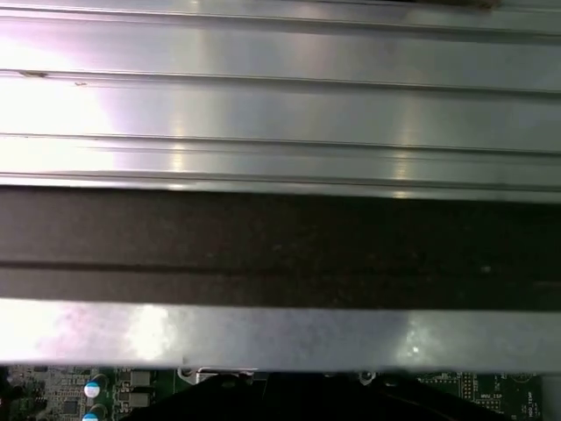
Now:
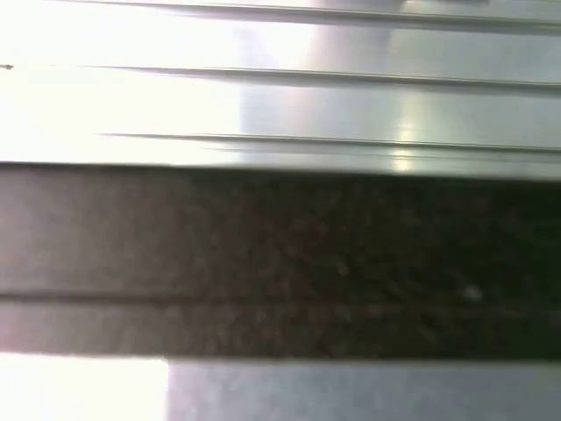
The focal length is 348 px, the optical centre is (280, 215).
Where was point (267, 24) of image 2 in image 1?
[274, 34]
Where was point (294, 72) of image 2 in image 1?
[300, 79]
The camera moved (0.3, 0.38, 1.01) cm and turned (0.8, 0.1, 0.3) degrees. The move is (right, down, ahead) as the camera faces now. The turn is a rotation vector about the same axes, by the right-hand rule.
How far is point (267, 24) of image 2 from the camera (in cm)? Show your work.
Match in image 1: (274, 34)
Lens distortion: small
Corrected for the turn = (274, 34) rotated by (-0.8, -0.1, -0.3) degrees = (273, 40)
Parallax in y = 40 - 24 = 16 px
Pixels from centre = 40 - 215 = -175 px
Depth = (focal length × move down - pixels from centre × move ahead) / parallax = (348 × 0.38 - (-175) × 1.01) / 16 = (132.24 - (-176.75)) / 16 = 308.99 / 16 = 19.3 cm
